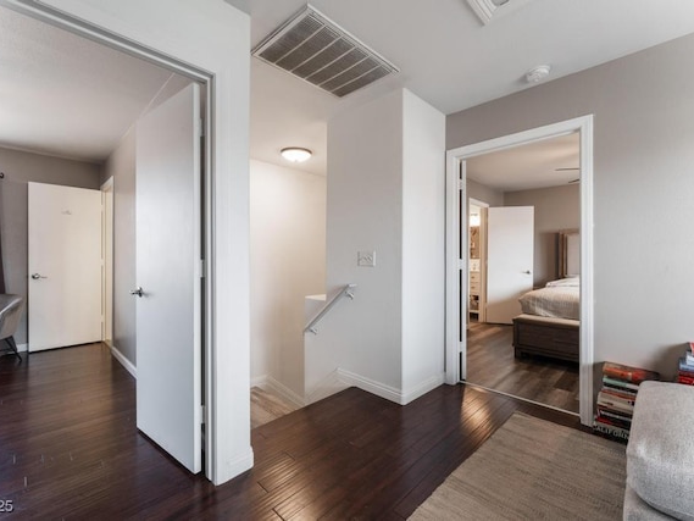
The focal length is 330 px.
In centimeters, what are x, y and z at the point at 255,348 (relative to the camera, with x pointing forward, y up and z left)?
(439, -117, 123)

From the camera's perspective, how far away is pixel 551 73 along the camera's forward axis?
2.38 metres

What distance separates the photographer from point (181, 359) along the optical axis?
1.78 metres

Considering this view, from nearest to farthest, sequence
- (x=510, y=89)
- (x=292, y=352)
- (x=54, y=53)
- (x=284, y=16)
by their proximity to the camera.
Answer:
(x=284, y=16), (x=54, y=53), (x=510, y=89), (x=292, y=352)

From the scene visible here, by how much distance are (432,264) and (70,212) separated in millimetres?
4493

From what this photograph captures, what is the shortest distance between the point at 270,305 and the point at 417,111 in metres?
3.04

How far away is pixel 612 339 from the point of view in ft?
7.42

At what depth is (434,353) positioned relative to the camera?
9.66ft

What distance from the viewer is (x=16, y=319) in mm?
3440

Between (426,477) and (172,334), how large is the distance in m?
1.57

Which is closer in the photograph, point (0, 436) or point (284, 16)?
point (284, 16)

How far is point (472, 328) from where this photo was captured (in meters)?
5.69

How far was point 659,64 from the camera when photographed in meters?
2.09

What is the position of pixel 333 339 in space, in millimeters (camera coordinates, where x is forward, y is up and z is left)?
(3107, -740, 133)

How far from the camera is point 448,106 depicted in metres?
2.88

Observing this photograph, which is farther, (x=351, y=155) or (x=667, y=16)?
(x=351, y=155)

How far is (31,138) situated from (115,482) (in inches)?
153

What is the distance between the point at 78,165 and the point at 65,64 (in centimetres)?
278

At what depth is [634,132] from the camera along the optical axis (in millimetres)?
2169

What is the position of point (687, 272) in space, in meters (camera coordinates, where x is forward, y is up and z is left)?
(2.02, -0.07, -1.97)

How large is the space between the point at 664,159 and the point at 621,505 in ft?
6.28

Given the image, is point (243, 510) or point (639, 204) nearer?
point (243, 510)

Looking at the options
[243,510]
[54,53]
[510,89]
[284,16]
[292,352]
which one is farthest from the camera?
[292,352]
